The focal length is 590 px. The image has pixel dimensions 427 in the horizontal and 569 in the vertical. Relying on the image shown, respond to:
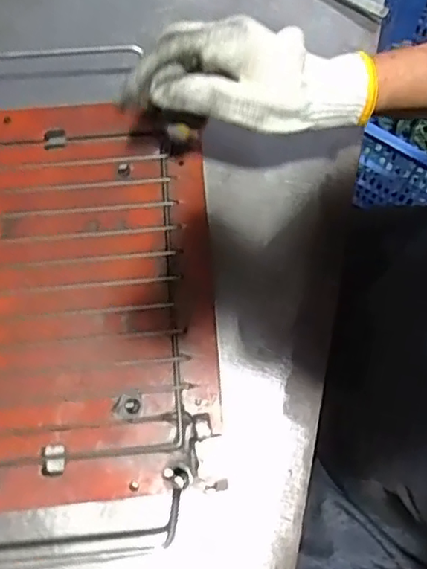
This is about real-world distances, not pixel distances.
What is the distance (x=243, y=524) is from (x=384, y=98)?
309 mm

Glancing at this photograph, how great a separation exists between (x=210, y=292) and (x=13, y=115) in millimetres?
214

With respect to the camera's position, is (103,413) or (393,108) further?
(103,413)

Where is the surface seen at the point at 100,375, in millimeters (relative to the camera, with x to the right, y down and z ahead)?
(-80, 64, 431)

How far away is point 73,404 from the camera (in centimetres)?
42.8

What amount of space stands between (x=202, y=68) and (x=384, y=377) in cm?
22.4

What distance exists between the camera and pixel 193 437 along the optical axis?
0.42m

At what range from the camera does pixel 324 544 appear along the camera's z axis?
51.9 cm

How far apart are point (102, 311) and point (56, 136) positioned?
0.492 ft

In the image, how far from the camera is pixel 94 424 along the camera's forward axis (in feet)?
1.40

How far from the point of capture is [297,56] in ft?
1.19

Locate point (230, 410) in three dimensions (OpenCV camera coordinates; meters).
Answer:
(0.013, 0.090, 0.429)

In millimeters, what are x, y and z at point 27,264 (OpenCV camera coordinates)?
(-138, -16, 446)

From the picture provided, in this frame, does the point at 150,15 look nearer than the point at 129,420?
No

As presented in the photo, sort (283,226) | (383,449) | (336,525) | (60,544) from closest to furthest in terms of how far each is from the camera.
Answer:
(383,449), (60,544), (283,226), (336,525)

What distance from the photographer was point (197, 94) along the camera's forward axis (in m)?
0.35

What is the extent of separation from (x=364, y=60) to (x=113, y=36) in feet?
0.82

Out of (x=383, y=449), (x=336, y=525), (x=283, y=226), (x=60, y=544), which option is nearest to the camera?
(x=383, y=449)

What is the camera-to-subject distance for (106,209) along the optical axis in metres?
0.46

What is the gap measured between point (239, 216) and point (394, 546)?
0.29 metres

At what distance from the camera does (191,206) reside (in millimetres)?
459

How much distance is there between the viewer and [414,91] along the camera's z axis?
373 millimetres

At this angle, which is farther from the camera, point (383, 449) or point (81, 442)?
point (81, 442)
